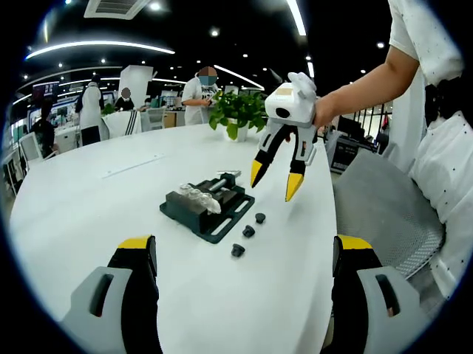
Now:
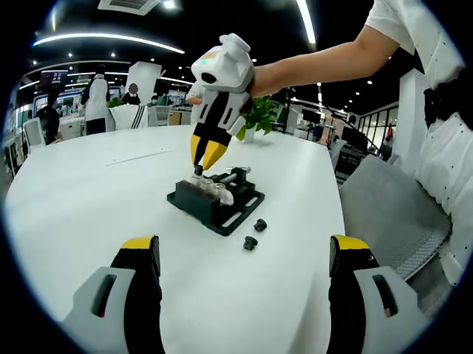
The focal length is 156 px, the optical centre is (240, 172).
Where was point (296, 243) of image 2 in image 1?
[285, 247]
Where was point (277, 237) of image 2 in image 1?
[266, 242]
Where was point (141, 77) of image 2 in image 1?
[133, 80]
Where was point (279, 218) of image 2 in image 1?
[269, 223]
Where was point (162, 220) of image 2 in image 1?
[156, 230]
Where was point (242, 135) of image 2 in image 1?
[235, 134]
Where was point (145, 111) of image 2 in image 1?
[137, 116]
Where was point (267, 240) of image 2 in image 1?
[256, 246]
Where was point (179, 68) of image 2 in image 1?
[171, 68]
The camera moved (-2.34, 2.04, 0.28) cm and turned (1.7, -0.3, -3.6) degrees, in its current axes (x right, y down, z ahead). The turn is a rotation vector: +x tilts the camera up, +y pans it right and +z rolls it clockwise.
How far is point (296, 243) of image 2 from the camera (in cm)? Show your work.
Same point in image 1: (285, 247)
Lens distortion: too large to triangulate
Depth by eye ≈ 22.2 cm
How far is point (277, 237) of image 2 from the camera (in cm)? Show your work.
Same point in image 1: (266, 242)
Lens distortion: too large to triangulate
Depth by eye ≈ 23.2 cm
